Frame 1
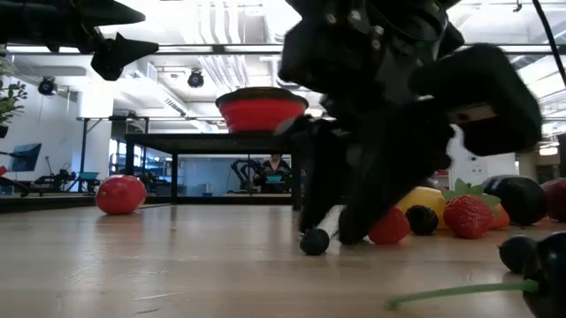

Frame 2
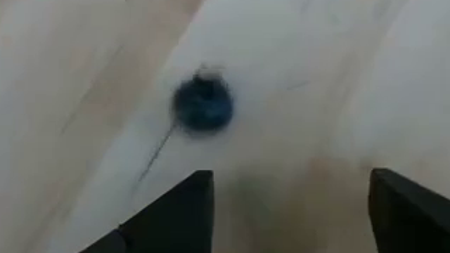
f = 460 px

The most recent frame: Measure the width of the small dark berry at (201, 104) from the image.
approximately 1.5 cm
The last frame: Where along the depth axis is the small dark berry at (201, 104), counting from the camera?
approximately 10.8 cm
